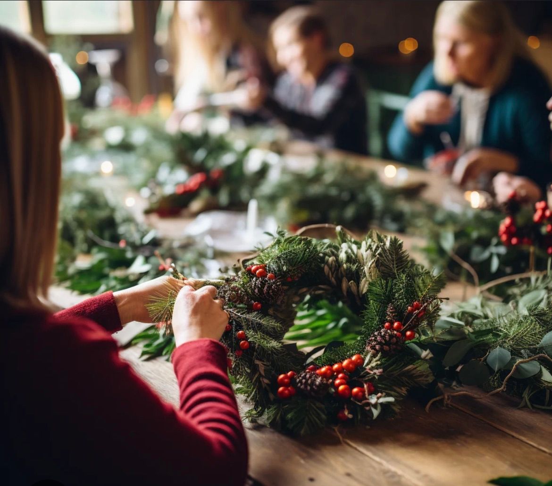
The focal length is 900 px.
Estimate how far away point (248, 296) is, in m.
1.32
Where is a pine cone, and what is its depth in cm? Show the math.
Location: (383, 342)
Opposite edges: (366, 344), (402, 340)
Span in pixels = √((402 − 366)² + (344 − 340)²) = 36 px
Physical span ≈ 5.2 cm
Depth = focal length × physical span / span in pixels = 900 × 5.2 / 36 = 130.0 cm
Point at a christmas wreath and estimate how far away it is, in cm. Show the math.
Location: (339, 363)
Opposite edges: (158, 342), (437, 315)
Span in pixels = √((437 − 158)² + (342 − 315)²) = 280 px
Physical span ≈ 40.7 cm
Depth = focal length × physical span / span in pixels = 900 × 40.7 / 280 = 130.8 cm
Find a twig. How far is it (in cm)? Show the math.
Location: (510, 278)
Opposite edges: (479, 287), (546, 270)
Span in pixels = √((546 − 479)² + (287 − 270)²) = 69 px
Physical span ≈ 12.4 cm
Depth = focal length × physical span / span in pixels = 900 × 12.4 / 69 = 161.7 cm
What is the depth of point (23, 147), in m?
1.08
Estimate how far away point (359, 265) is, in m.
1.38
